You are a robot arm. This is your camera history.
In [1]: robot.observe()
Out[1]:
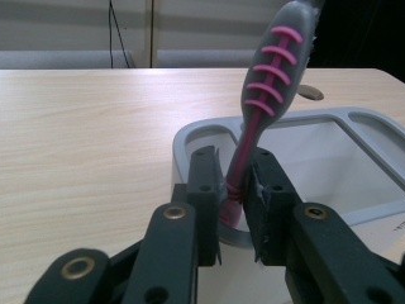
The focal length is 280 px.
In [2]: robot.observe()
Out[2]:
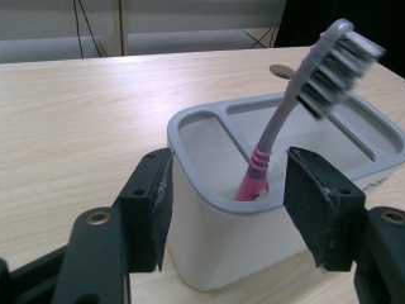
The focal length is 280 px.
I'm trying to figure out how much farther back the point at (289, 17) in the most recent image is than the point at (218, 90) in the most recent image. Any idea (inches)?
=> 43.5
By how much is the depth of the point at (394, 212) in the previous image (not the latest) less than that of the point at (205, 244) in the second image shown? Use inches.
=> 1.1
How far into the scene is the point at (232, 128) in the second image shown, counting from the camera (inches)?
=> 6.2
